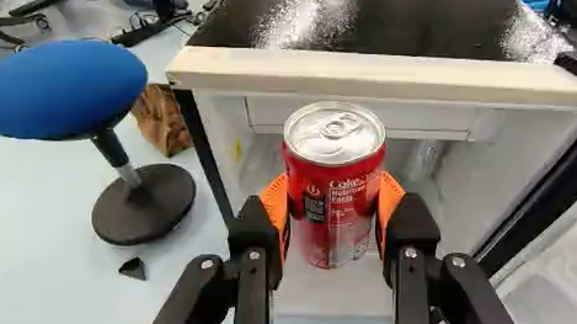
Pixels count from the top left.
Can you estimate how long the can is (mm)? Roughly is fine. Reply in plain English.
=> It comes to about 102 mm.
Which one is more in the foreground, the stool or the fridge @ (546, 170)? Reply in plain English.
=> It looks like the fridge is nearer.
To pick up the can, how wide is it across (mm)? Roughly is fine. Reply in plain English.
=> It measures about 47 mm.
